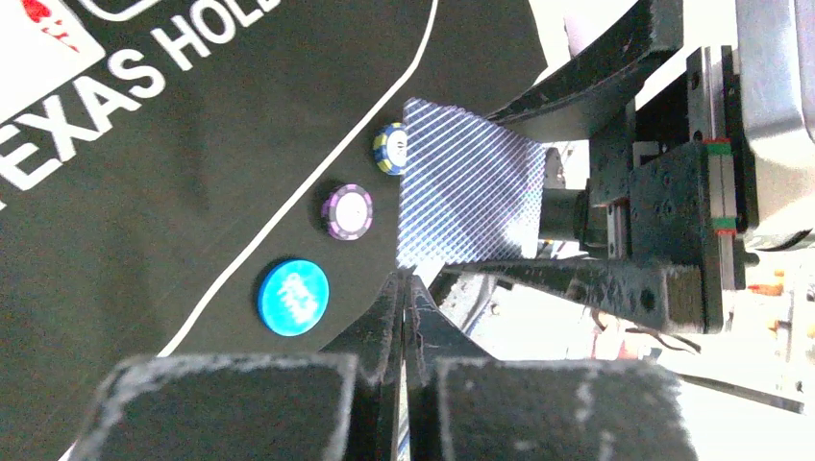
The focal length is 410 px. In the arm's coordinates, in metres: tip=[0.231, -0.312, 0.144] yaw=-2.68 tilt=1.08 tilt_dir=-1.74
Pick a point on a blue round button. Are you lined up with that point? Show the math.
Blue round button: at (292, 298)
Spot straight below the gripper: (231, 247)
Gap right in the image ≈ 0.037 m
Gap up in the image ≈ -0.036 m
Image right, in the arm's axes = (cos(yaw), sin(yaw)) = (cos(-2.68), sin(-2.68)) = (-0.895, -0.445)
Image up, in the arm's axes = (-sin(yaw), cos(yaw)) = (0.445, -0.895)
Move = gap right * image right + gap up * image up = 0.037 * (-0.895, -0.445) + (-0.036) * (0.445, -0.895) = (-0.049, 0.016) m
New position = tip + move = (0.231, -0.312) + (-0.049, 0.016) = (0.182, -0.296) m
Length of the move = sqrt((-0.049)^2 + 0.016^2) = 0.052 m
Lined up (within 0.02 m)? 0.052 >= 0.02, so no
